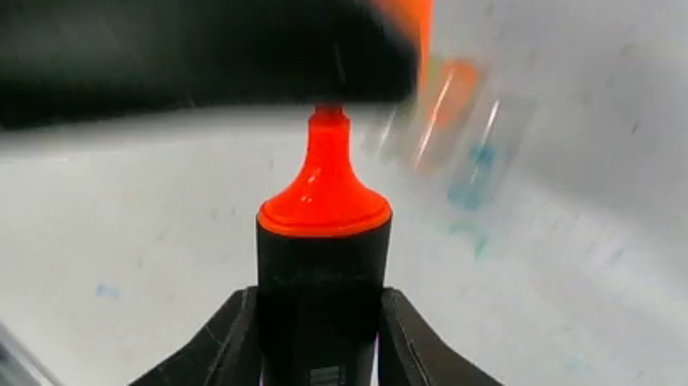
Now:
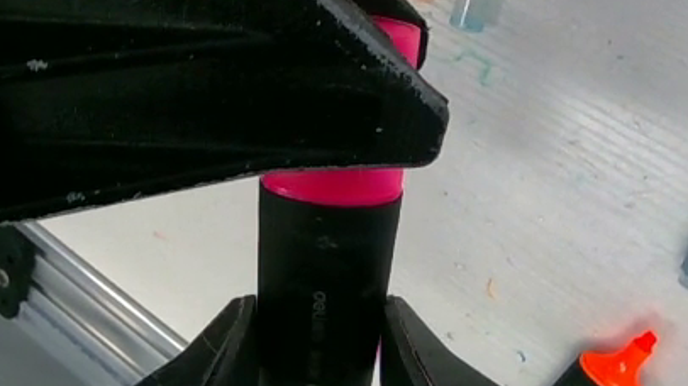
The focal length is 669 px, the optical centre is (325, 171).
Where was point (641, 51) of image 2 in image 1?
[642, 249]
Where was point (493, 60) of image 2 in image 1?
[490, 235]
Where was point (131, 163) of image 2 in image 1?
moved
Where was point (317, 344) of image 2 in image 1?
moved
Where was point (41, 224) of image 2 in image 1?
[6, 329]
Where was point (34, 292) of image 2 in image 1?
out of view
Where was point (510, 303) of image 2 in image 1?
out of view
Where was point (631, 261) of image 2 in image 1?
out of view
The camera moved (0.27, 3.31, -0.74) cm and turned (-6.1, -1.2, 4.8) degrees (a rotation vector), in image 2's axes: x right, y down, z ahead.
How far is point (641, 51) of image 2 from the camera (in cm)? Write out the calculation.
In image 1: (642, 249)
Lens distortion: small
Without the rotation = (642, 249) rotated by (6.1, 1.2, -4.8) degrees = (660, 150)
Shift in y = 150 - 51 = 99 px
Pixels from centre = 150 - 171 = -21 px
Depth = (focal length * move down - pixels from centre * move ahead) / shift = (669 * 3.31 - (-21) * (-0.74)) / 99 = (2214.39 - 15.54) / 99 = 2198.85 / 99 = 22.2 cm
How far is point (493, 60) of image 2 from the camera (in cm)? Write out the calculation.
In image 1: (490, 235)
Lens distortion: small
Without the rotation = (490, 235) rotated by (6.1, 1.2, -4.8) degrees = (506, 149)
Shift in y = 149 - 60 = 89 px
Pixels from centre = 149 - 171 = -22 px
Depth = (focal length * move down - pixels from centre * move ahead) / shift = (669 * 3.31 - (-22) * (-0.74)) / 89 = (2214.39 - 16.28) / 89 = 2198.11 / 89 = 24.7 cm
